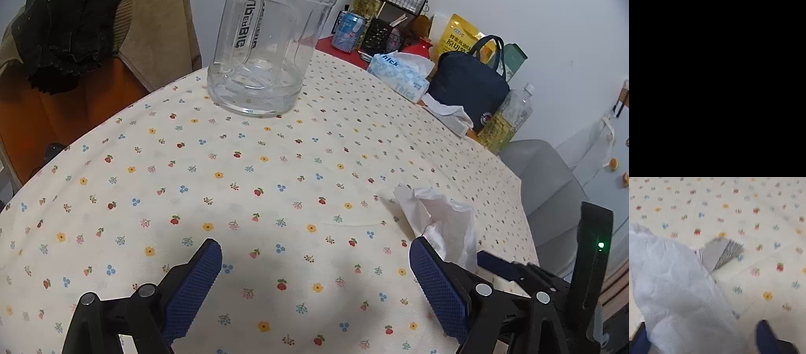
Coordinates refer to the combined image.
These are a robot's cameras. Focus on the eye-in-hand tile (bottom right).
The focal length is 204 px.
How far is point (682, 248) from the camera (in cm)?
11.7
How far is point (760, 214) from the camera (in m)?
0.216
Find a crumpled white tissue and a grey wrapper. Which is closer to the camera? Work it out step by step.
Crumpled white tissue: at (676, 299), depth ≈ 10.8 cm
Grey wrapper: at (724, 252), depth ≈ 16.3 cm
Compare the depths: 10.8 < 16.3
Closer: crumpled white tissue
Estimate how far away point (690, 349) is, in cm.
11.0
